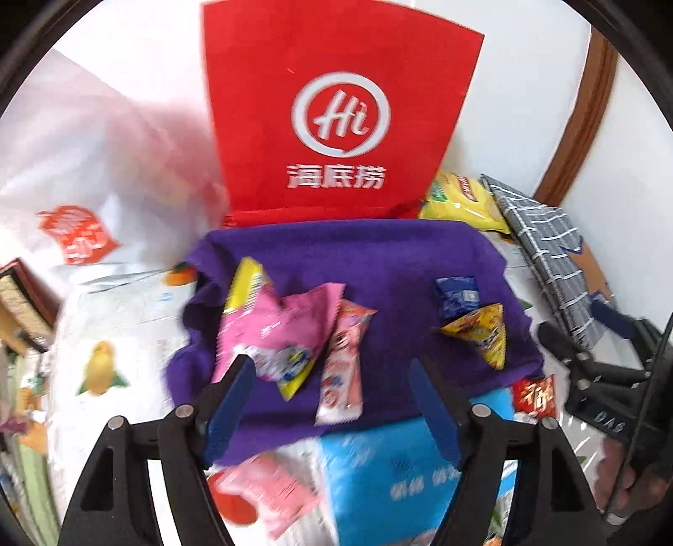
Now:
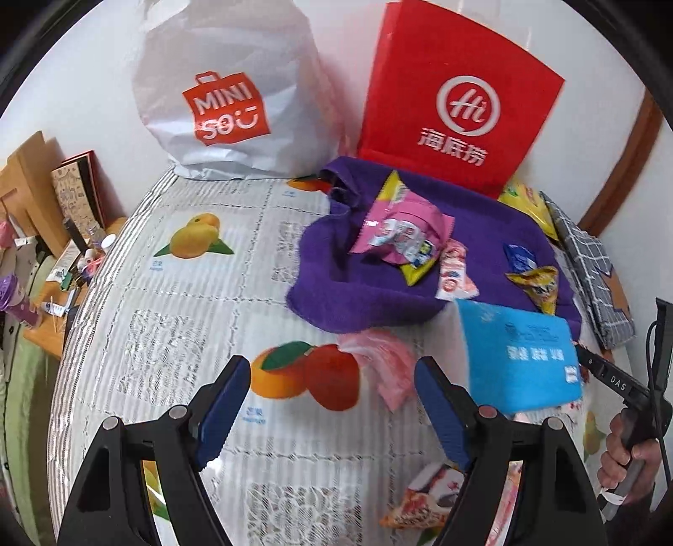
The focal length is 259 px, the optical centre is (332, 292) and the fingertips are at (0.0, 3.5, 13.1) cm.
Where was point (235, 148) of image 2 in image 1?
[104, 263]
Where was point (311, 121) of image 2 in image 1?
[155, 214]
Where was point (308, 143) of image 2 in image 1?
[163, 236]
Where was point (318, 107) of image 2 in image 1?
[154, 197]
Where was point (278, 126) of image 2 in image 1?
[125, 235]
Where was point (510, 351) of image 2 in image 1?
[395, 490]
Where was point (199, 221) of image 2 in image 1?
[100, 350]
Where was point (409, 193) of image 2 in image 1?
[259, 296]
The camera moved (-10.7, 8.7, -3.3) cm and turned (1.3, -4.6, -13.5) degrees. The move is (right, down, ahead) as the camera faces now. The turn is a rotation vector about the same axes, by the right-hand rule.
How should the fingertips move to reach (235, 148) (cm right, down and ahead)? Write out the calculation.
In image 1: (104, 263)
Lens distortion: too large to triangulate
Depth ≈ 25.1 cm
Right of the camera ≈ -11.2 cm
Down from the camera ≈ -16.7 cm
Offset = (right, down, depth) - fingertips = (-11.2, -16.7, 25.1) - (0.0, 3.5, 13.1) = (-11.2, -20.2, 12.0) cm
Between the fingers? no
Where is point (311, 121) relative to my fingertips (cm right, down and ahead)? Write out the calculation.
In image 1: (155, 214)
Lens distortion: too large to triangulate
Depth ≈ 24.3 cm
Right of the camera ≈ -2.3 cm
Down from the camera ≈ -19.1 cm
Offset = (right, down, depth) - fingertips = (-2.3, -19.1, 24.3) - (0.0, 3.5, 13.1) = (-2.3, -22.6, 11.2) cm
Between the fingers? no
